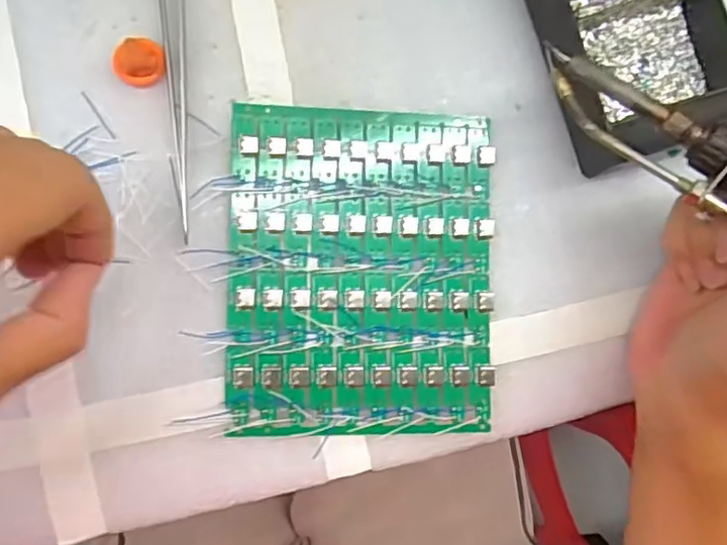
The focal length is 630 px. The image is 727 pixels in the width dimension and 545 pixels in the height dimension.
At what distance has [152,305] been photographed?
0.857 ft

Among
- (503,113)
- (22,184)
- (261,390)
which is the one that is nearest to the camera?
(22,184)

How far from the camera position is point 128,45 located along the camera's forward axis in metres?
0.26

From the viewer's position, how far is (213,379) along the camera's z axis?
0.26 metres

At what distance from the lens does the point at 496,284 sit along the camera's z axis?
11.18 inches

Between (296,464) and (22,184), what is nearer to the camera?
(22,184)

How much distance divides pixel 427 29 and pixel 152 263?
0.16 metres

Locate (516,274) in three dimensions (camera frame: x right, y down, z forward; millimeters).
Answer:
(70, 1, 286)

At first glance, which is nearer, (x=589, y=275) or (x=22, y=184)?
(x=22, y=184)

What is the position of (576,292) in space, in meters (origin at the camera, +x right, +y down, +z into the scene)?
(0.097, 0.009, 0.287)

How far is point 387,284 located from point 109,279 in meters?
0.12

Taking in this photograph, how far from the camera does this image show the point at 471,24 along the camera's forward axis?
0.29 meters

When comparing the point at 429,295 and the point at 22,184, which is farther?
the point at 429,295

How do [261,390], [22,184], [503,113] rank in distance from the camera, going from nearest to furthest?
[22,184], [261,390], [503,113]

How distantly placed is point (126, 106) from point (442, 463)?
253 mm

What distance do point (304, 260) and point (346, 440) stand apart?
0.08 meters

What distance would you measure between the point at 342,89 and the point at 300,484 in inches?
6.84

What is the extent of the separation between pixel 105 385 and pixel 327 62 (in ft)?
0.55

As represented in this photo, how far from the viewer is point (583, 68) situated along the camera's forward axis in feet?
0.80

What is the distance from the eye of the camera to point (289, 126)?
0.893ft

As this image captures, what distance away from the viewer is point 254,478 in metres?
0.26

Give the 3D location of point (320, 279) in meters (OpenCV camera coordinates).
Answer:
(-0.018, 0.003, 0.271)

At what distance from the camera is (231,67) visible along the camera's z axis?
273 millimetres
